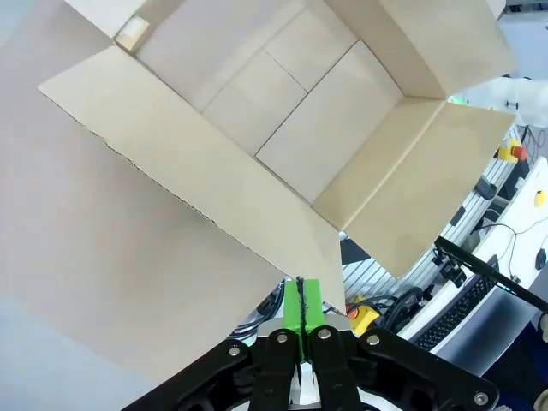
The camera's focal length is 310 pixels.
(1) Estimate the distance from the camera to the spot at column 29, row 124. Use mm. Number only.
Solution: 331
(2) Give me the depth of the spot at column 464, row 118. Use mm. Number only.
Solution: 333
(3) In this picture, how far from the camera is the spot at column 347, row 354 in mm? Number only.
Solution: 100
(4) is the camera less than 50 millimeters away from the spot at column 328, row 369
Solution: no
